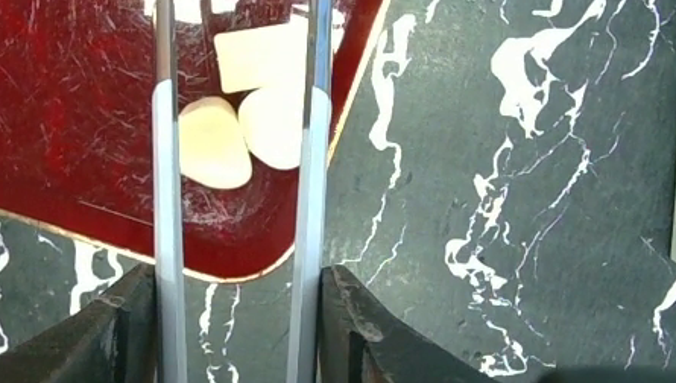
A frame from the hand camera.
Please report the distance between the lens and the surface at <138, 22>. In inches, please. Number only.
9.5
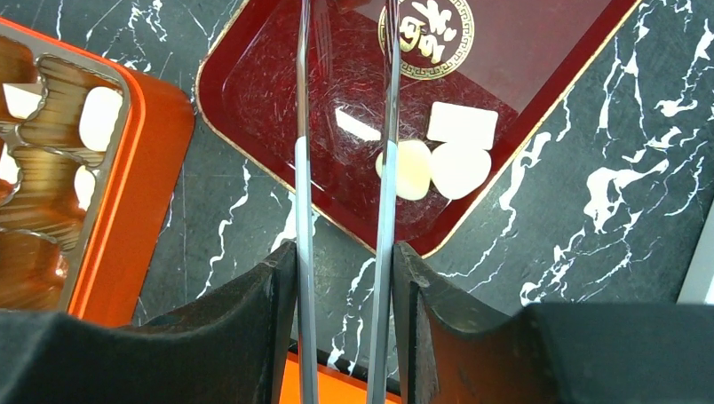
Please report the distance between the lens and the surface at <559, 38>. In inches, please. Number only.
8.6
